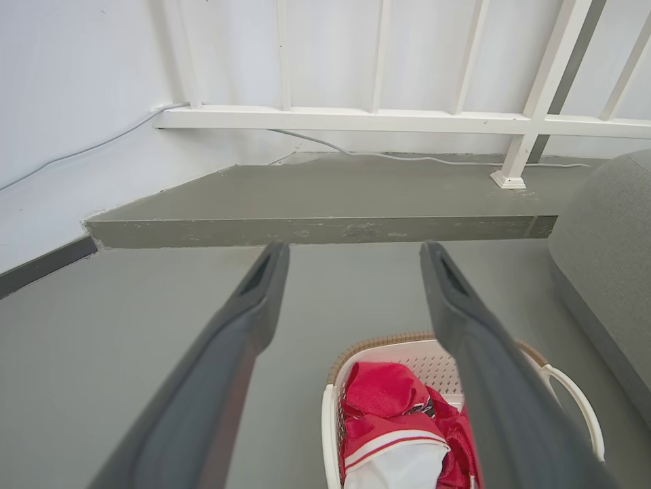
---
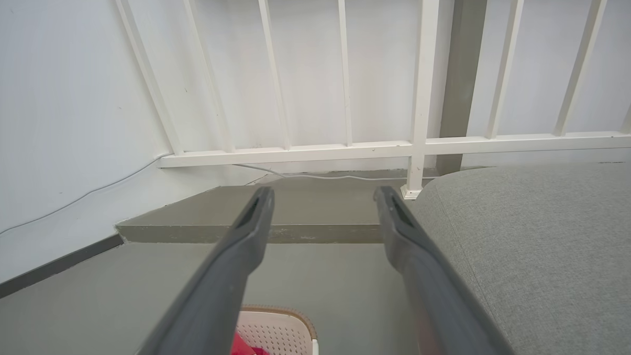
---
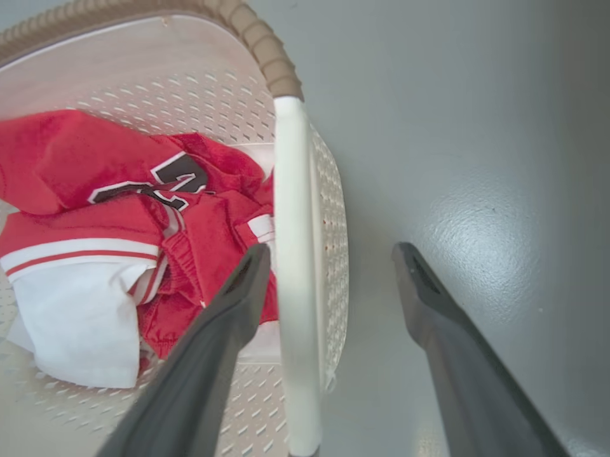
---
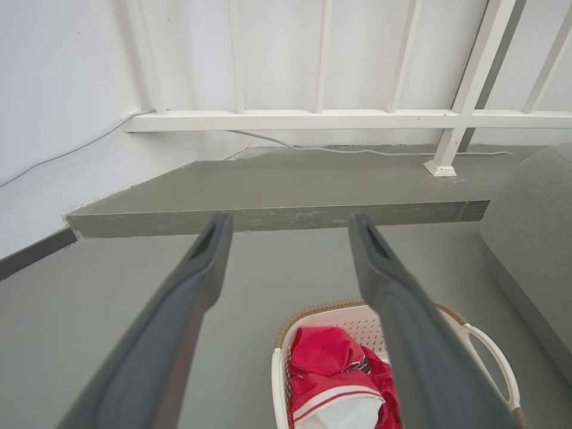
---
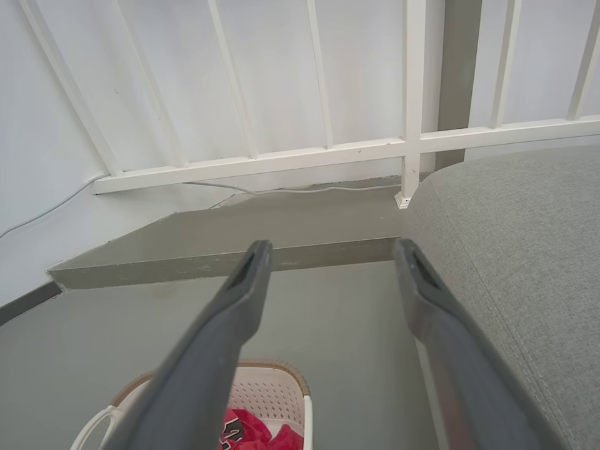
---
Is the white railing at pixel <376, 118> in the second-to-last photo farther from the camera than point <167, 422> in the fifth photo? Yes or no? Yes
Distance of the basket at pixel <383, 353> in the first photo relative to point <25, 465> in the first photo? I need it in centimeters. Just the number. 49.8
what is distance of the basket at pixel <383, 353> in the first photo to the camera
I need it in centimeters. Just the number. 44.2
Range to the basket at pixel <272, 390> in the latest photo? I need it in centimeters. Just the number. 46.0
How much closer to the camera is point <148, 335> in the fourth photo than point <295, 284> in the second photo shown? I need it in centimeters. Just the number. 60.8
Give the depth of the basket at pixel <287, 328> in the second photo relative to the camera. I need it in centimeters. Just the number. 45.4
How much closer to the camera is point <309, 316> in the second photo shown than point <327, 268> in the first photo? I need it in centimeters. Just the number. 13.5
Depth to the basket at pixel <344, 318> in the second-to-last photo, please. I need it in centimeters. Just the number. 45.3
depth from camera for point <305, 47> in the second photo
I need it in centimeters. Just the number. 88.1
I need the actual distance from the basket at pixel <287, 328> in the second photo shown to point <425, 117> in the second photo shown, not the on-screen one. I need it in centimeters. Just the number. 61.3
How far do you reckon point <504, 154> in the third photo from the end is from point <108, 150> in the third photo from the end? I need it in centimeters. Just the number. 25.6
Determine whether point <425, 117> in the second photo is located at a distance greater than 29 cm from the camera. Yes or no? Yes
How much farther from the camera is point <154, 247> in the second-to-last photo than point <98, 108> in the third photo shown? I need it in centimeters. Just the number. 51.7
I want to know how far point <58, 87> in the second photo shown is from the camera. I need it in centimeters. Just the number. 66.1
